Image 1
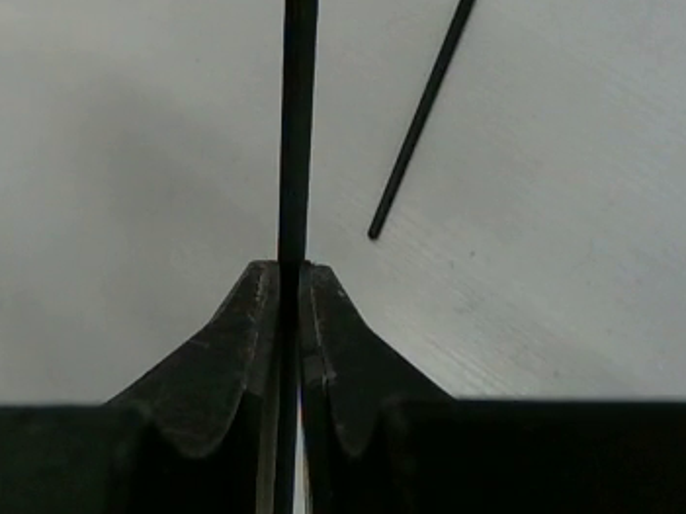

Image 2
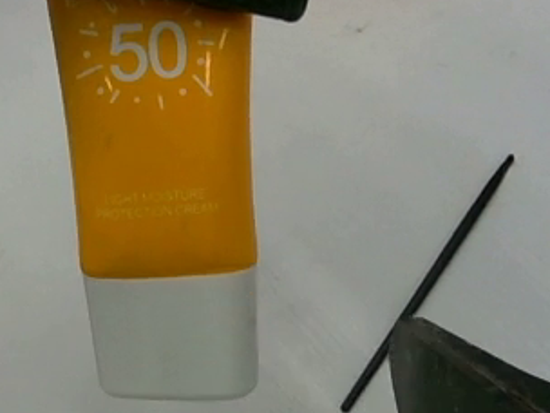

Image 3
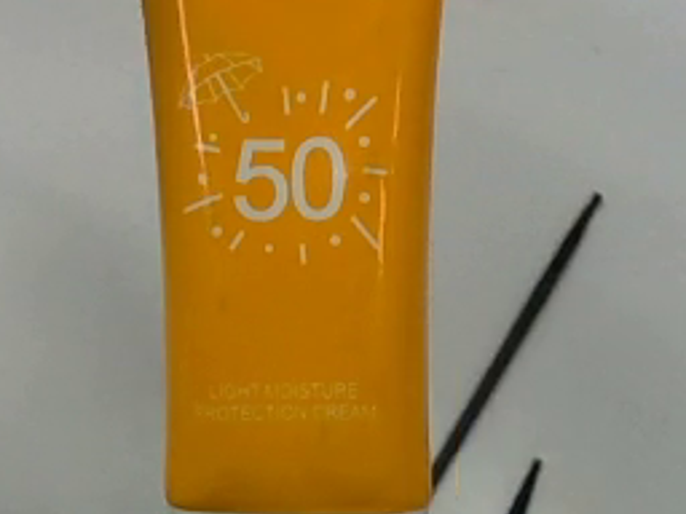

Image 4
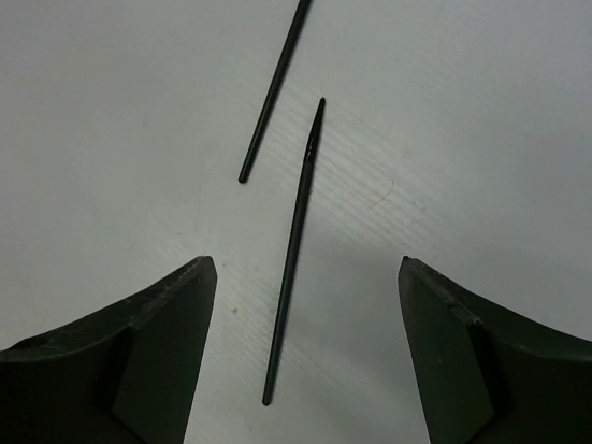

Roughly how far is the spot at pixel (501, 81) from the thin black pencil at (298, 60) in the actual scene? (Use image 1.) distance from the spot at pixel (501, 81) to the thin black pencil at (298, 60) is roughly 19.0 centimetres
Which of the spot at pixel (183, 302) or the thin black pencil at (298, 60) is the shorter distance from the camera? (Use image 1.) From the camera's viewpoint, the closer of the spot at pixel (183, 302) and the thin black pencil at (298, 60) is the thin black pencil at (298, 60).
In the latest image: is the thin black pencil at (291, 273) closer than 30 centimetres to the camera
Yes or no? yes
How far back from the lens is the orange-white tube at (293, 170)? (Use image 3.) The orange-white tube at (293, 170) lies at roughly 13.1 centimetres from the camera.
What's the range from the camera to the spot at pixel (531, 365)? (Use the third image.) In camera coordinates, the spot at pixel (531, 365) has a depth of 36.1 centimetres.
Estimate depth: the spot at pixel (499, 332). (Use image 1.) The range from the camera to the spot at pixel (499, 332) is 28.0 centimetres.
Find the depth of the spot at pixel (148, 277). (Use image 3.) From the lens, the spot at pixel (148, 277) is about 41.3 centimetres away.
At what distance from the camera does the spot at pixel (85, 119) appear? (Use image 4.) Measured from the camera, the spot at pixel (85, 119) is 24.8 centimetres away.
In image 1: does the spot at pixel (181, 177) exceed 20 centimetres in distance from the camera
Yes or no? yes
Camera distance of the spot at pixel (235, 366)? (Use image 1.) The distance between the camera and the spot at pixel (235, 366) comes out to 9.6 centimetres.
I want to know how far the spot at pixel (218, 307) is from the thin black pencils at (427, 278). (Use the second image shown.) The spot at pixel (218, 307) and the thin black pencils at (427, 278) sit about 23.5 centimetres from each other.
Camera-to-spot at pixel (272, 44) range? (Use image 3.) Looking through the camera, the spot at pixel (272, 44) is about 13.1 centimetres away.
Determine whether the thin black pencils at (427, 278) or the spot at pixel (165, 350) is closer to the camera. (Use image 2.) The nearer to the camera, of the thin black pencils at (427, 278) and the spot at pixel (165, 350), is the spot at pixel (165, 350).
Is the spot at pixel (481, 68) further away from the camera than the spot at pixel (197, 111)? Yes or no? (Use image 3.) yes
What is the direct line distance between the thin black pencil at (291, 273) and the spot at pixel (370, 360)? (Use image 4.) The thin black pencil at (291, 273) and the spot at pixel (370, 360) sit about 5.8 centimetres from each other.
